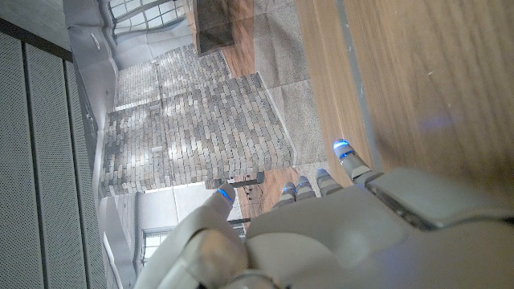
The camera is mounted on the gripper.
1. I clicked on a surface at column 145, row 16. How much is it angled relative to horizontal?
89°
